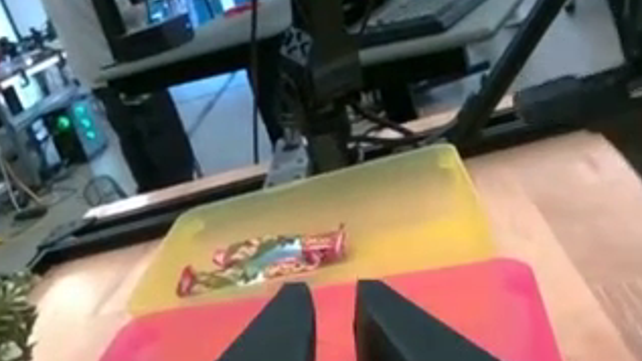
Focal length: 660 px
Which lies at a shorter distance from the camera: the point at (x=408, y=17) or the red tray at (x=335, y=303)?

red tray at (x=335, y=303)

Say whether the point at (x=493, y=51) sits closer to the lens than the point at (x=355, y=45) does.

Nope.

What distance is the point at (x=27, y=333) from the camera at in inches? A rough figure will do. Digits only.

13

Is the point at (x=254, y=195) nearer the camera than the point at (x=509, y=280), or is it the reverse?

point at (x=509, y=280)

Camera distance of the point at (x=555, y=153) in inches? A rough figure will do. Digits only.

26

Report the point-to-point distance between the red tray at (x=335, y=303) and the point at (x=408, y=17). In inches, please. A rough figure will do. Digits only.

28

